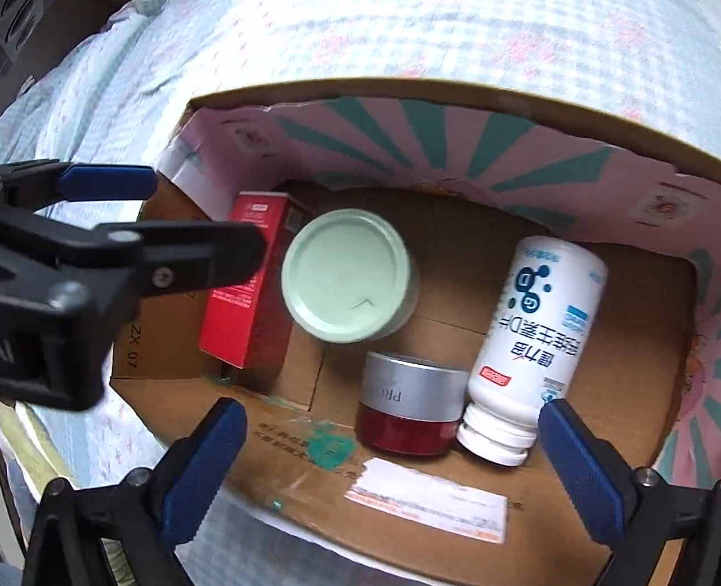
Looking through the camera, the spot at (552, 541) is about 94 mm away.
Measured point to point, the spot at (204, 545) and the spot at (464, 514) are 264 mm apart.
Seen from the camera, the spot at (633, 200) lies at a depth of 109 mm.
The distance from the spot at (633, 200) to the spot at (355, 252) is 135 mm.
